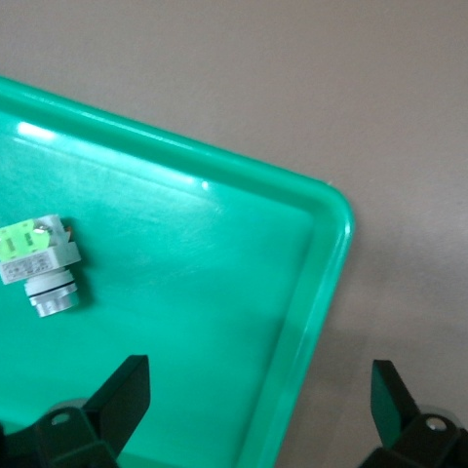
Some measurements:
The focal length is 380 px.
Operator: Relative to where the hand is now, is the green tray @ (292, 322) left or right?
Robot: Right
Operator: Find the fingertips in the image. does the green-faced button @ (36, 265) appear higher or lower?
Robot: Higher
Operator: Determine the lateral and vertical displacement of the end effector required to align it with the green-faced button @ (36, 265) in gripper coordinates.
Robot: 14.4 centimetres left; 3.9 centimetres up
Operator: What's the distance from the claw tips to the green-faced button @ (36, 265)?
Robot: 16.5 centimetres
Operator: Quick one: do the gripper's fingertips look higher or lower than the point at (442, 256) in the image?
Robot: Lower
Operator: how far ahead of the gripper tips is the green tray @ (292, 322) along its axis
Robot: 10.1 centimetres
